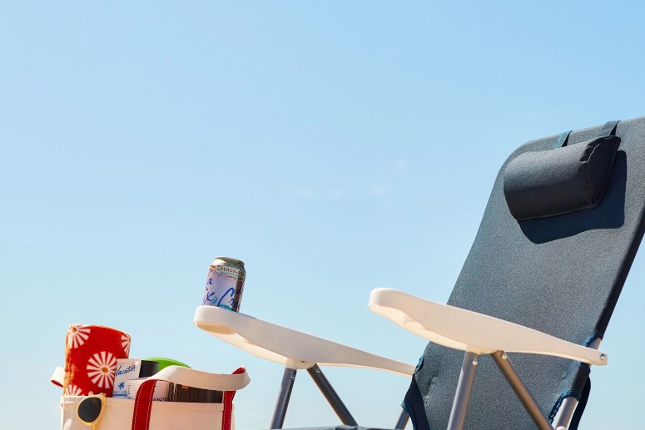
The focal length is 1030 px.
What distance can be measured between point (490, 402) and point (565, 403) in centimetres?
37

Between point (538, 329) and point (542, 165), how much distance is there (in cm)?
63

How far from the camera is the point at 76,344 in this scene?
3360 mm

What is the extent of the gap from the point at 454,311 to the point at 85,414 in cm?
141

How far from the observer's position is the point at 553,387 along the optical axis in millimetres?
2922

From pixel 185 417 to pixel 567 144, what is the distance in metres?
1.62

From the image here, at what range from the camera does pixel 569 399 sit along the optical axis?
282 centimetres

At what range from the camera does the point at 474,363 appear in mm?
2500

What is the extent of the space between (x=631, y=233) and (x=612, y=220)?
0.45 ft

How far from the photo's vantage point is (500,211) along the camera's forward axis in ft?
12.2

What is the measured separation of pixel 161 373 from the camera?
132 inches

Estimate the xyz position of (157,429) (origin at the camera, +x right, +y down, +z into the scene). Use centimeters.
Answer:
(-53, 70, 332)

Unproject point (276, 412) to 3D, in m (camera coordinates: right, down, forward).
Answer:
(-0.14, 0.60, 3.10)

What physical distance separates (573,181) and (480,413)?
2.71 ft

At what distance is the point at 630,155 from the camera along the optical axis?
3331 mm

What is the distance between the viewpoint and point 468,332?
249 centimetres

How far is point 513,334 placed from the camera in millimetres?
2555

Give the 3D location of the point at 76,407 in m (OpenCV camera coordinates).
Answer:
(-0.78, 0.62, 3.31)
